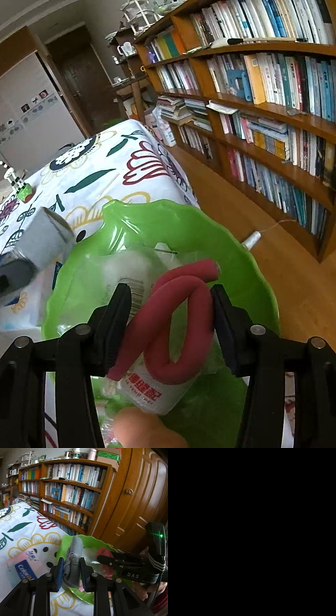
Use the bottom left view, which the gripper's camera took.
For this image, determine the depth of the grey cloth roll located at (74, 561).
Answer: 111mm
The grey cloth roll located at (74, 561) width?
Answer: 23mm
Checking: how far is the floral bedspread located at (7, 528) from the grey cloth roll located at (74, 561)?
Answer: 314mm
